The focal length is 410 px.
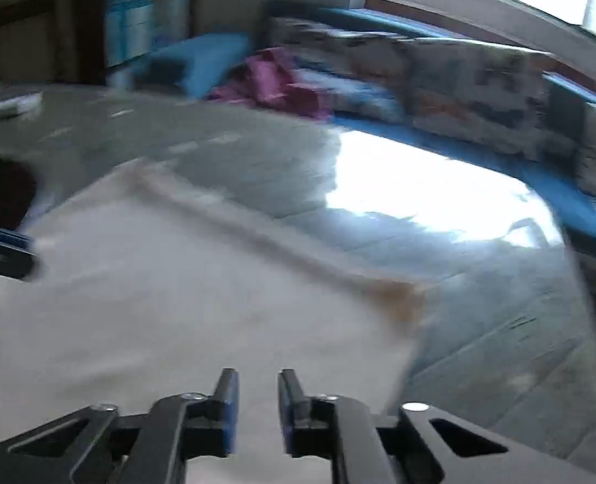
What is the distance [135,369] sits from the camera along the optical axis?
199 millimetres

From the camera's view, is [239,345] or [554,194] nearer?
[239,345]

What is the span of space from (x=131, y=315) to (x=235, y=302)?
0.07 m

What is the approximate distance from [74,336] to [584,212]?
1.59 m

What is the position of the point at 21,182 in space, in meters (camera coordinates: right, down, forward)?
(-0.269, -0.065, 0.330)

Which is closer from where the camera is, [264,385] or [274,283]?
[264,385]

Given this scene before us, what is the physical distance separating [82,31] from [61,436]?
273.0cm

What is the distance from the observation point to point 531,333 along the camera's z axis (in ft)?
0.88

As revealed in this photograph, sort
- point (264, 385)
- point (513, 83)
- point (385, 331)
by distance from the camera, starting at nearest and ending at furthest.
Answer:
point (264, 385) < point (385, 331) < point (513, 83)

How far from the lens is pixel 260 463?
0.552 ft

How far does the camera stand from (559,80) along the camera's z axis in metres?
1.53

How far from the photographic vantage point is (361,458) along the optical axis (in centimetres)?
6.6

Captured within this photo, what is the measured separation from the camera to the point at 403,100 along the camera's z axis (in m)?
1.63

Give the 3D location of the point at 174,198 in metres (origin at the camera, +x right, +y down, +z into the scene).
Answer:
(-0.102, -0.038, 0.330)

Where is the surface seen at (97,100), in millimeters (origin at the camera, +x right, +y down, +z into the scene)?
(-275, -205, 498)

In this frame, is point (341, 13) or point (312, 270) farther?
point (341, 13)

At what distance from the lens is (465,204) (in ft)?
1.29

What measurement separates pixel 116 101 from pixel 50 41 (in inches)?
85.07

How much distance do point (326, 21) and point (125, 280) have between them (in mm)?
1742

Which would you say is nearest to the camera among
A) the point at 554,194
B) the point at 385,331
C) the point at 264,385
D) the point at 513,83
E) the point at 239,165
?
the point at 264,385

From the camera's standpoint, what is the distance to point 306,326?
24.2cm

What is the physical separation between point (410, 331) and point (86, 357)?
19.9 cm

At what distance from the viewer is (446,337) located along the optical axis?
253mm
